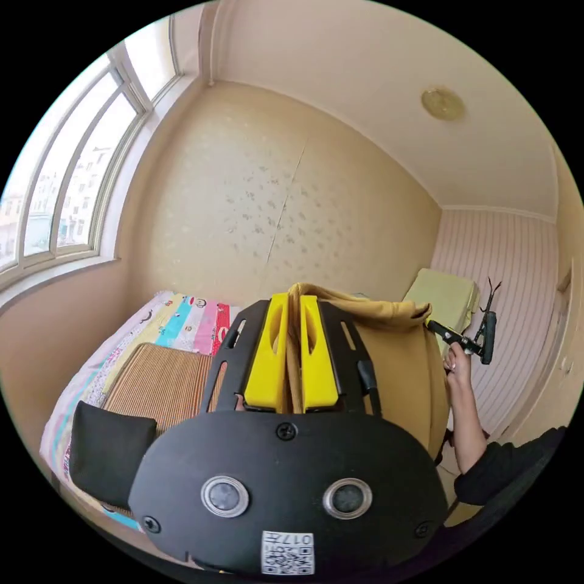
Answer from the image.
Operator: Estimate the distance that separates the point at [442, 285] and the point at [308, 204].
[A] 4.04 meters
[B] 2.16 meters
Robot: [B]
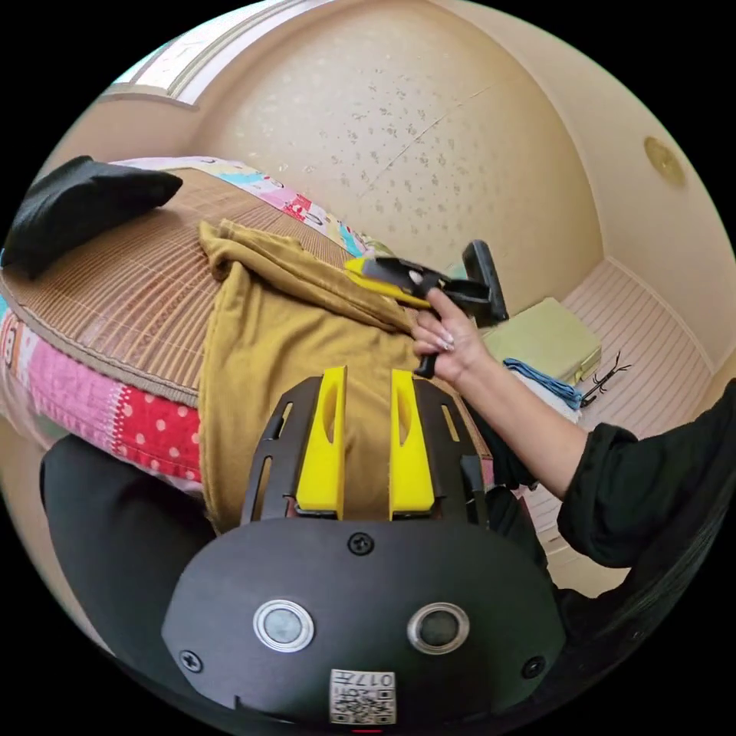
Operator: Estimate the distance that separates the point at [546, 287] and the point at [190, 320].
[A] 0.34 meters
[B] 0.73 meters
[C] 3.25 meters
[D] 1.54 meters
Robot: [C]
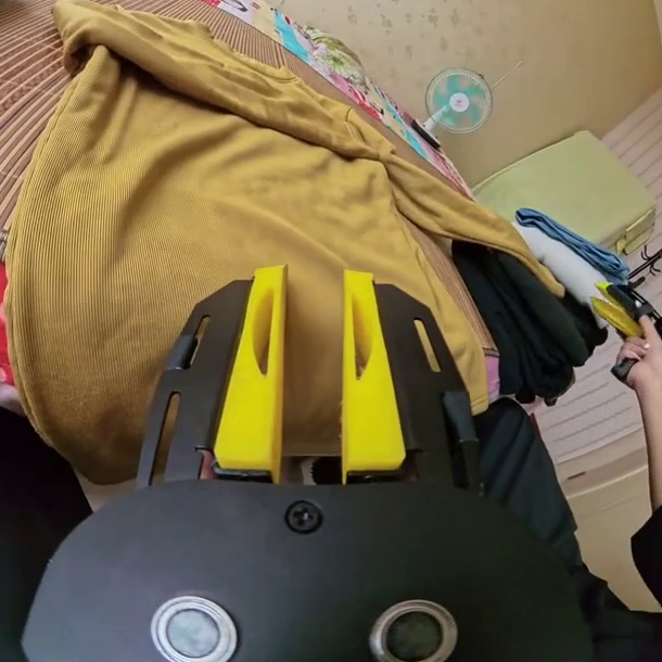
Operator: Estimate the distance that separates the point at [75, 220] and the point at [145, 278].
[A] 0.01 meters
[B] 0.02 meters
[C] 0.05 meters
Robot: [C]
